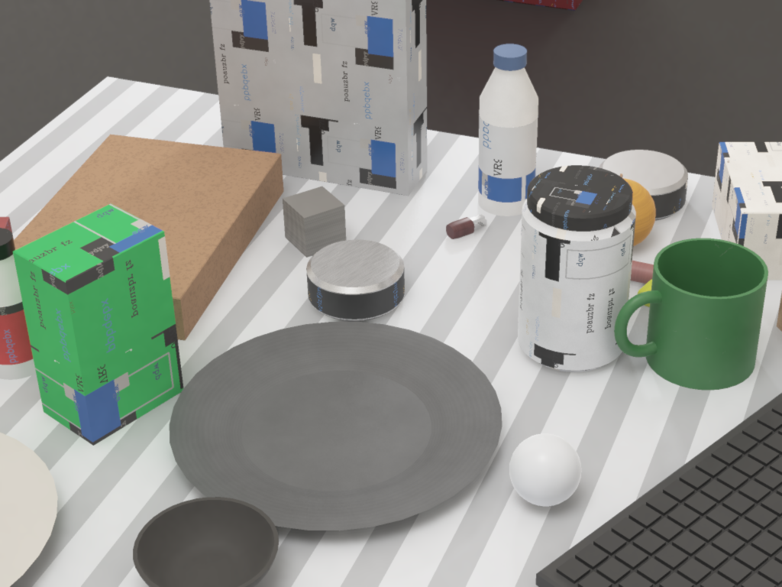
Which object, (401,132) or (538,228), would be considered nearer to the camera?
(538,228)

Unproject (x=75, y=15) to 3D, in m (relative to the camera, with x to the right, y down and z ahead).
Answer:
(-0.735, -0.646, 3.431)

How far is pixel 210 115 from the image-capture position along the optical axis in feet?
5.238

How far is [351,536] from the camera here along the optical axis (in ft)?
3.425

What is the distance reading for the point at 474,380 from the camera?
1170mm

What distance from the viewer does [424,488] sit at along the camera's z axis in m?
1.067

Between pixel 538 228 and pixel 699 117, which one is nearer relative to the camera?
pixel 538 228

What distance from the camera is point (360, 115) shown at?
1412mm

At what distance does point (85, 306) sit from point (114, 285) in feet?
0.092

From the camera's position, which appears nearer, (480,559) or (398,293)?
(480,559)

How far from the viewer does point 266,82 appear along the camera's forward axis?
1.429 meters

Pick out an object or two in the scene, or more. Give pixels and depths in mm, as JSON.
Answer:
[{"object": "plate", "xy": [337, 425], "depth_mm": 1142}, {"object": "box", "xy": [101, 321], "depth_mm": 1090}]

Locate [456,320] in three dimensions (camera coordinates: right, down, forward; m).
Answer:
(0.056, 0.023, 1.264)

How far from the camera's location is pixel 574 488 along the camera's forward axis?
1.048m

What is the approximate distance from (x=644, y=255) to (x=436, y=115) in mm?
1664

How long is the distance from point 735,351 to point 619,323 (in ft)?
0.308

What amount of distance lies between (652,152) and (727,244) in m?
0.258

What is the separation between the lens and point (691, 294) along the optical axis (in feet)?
3.717
